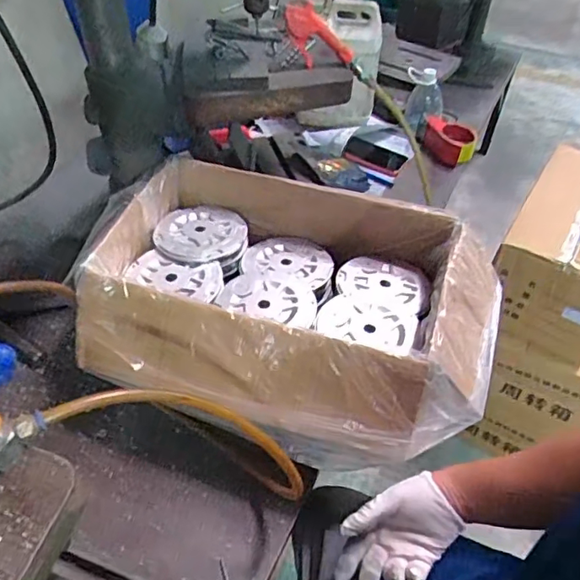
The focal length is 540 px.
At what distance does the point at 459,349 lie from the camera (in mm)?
629

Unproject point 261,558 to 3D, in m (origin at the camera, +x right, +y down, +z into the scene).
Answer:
(-0.034, 0.324, 0.654)

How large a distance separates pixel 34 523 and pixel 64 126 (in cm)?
112.2

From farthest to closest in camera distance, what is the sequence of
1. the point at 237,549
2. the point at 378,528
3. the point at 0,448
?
the point at 237,549 > the point at 378,528 > the point at 0,448

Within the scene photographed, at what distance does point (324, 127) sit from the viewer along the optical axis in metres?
1.21

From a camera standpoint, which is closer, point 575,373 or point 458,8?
point 575,373

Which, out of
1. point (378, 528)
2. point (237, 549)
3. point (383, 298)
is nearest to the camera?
point (378, 528)

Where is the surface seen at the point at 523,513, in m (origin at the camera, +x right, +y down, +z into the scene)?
(0.240, 0.230, 0.557)

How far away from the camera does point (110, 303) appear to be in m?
0.67

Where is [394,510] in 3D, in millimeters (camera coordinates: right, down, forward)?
(113, 236, 581)

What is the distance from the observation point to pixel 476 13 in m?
1.72

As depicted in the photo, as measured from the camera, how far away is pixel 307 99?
82.2cm

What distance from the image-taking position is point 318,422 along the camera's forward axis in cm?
61.6

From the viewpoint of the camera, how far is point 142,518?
681 mm

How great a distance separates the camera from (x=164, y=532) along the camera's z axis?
2.208 ft

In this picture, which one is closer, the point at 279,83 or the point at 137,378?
the point at 137,378

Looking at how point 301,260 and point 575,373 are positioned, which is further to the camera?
point 575,373

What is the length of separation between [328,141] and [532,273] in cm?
50.4

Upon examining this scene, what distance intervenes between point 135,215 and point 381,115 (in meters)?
0.71

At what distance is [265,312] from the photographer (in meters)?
0.72

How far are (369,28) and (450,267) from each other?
69.8 cm

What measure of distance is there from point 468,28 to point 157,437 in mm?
1595

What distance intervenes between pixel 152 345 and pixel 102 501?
0.21m
